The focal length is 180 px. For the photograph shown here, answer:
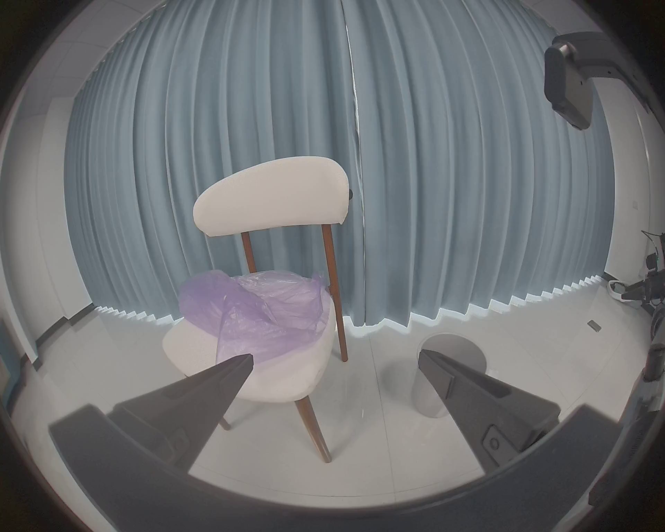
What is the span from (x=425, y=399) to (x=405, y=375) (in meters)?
0.189

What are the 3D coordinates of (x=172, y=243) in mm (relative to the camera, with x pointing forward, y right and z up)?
(833, -930, 135)

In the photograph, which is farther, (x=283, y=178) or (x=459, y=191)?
(x=459, y=191)

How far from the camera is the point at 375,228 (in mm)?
746

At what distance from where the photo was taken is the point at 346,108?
1.813 feet

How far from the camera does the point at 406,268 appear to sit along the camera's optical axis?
2.608 feet

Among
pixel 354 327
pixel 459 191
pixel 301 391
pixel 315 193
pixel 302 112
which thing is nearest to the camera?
pixel 301 391

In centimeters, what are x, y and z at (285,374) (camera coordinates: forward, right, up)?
(24.9, -7.2, -16.8)

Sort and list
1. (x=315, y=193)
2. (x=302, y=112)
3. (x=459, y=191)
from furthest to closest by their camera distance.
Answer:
(x=459, y=191) > (x=302, y=112) > (x=315, y=193)

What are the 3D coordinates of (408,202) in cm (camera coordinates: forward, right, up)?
(70.6, 32.4, 27.2)

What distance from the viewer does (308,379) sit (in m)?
0.248

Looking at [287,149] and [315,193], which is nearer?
[315,193]

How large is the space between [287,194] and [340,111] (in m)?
0.475

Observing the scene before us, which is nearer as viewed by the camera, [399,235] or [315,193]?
[315,193]

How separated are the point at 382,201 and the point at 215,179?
2.503ft

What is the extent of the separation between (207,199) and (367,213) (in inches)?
22.65

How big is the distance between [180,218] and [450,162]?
1.338 m

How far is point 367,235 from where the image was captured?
0.753m

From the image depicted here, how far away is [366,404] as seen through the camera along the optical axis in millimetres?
557

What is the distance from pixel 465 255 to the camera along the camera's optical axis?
798 mm

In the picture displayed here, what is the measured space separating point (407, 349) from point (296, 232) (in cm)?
77.0

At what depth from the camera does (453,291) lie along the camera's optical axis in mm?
894

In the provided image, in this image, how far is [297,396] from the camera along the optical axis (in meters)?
0.227
